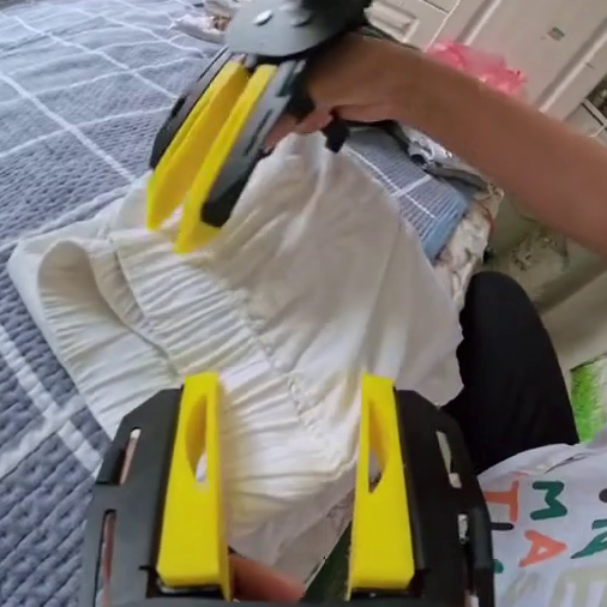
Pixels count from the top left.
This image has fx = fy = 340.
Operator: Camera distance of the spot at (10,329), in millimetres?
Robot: 172 mm.
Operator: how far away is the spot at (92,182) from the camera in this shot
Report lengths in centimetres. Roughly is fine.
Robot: 28 cm.
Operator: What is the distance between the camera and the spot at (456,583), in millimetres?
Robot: 49 mm.
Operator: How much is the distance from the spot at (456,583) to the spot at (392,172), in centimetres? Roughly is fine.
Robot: 59 cm.
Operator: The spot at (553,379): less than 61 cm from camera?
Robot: Yep.
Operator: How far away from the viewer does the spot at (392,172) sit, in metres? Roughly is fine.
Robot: 0.56 m.
